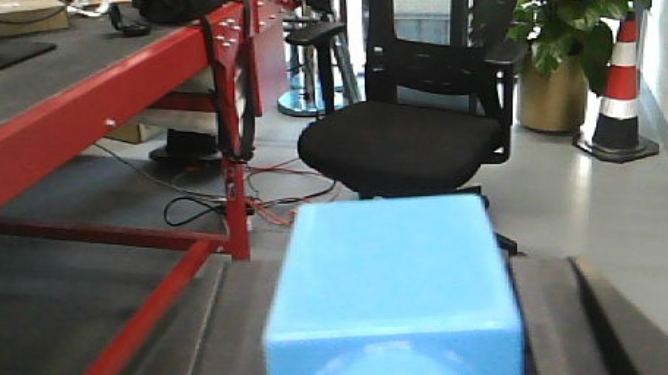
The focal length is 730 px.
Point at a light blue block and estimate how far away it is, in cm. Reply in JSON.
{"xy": [394, 330], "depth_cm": 8.0}
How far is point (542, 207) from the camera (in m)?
2.274
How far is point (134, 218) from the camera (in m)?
2.227
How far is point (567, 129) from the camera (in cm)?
275.5
